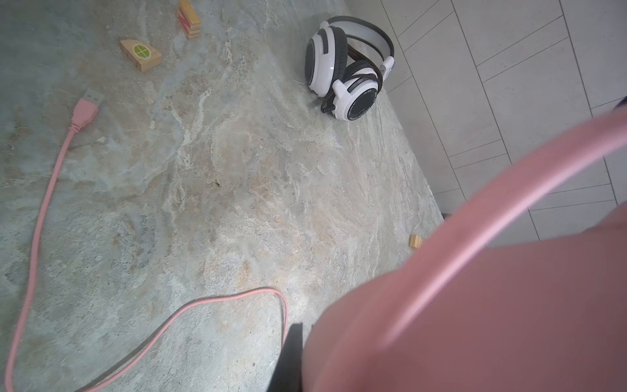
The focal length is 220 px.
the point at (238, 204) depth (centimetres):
32.1
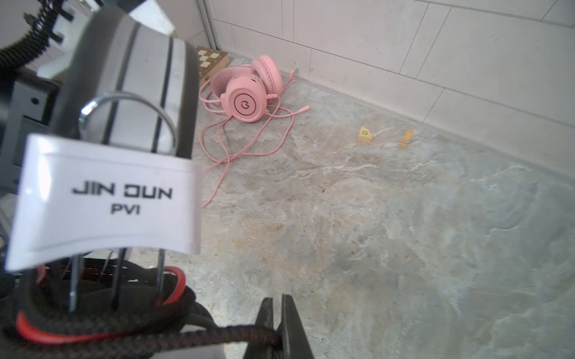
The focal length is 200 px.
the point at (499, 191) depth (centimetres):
38.5
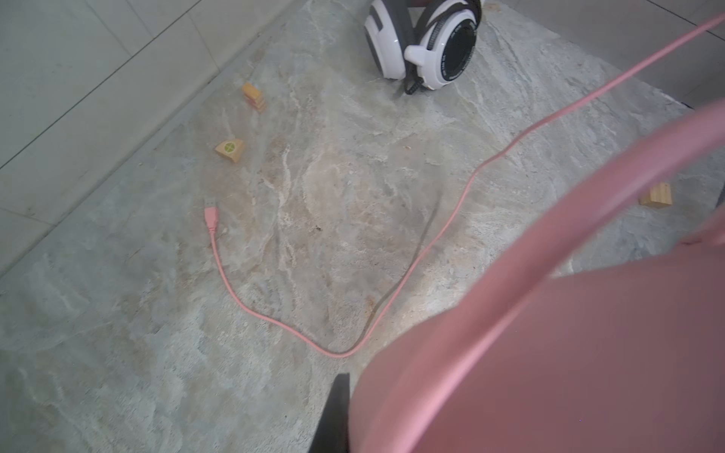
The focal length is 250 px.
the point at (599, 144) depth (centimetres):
38.9
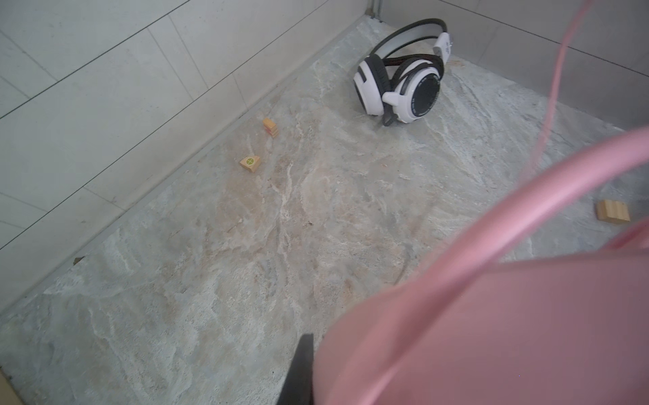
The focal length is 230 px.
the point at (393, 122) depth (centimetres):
47.1
